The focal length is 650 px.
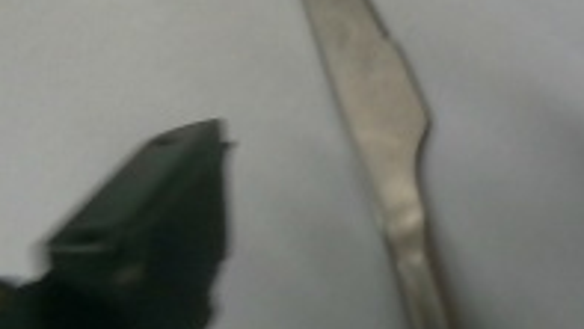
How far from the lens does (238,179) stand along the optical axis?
0.164 m

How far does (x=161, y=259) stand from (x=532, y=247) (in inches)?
3.90

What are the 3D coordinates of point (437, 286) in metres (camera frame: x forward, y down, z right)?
(0.146, 0.028, 0.034)

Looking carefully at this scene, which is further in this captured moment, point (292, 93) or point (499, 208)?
point (292, 93)

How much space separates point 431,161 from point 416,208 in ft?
0.042

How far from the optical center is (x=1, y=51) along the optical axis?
192 millimetres

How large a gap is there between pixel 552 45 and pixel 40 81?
139 millimetres

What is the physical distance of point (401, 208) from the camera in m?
0.154

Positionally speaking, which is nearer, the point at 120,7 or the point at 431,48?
the point at 431,48

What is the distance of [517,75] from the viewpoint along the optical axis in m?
0.159

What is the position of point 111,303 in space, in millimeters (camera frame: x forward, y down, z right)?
(67, 14, -17)

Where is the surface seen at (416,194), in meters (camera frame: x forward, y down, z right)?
(0.154, 0.007, 0.030)

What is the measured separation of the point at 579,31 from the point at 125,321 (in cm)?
14.0

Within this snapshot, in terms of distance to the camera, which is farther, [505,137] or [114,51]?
[114,51]

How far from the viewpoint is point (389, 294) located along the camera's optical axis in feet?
0.486

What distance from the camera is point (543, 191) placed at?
0.487ft

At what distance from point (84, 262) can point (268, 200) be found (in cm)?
9.4

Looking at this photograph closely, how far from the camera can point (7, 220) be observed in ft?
0.569

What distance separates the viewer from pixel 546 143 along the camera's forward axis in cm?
15.2

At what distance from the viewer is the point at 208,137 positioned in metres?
0.096
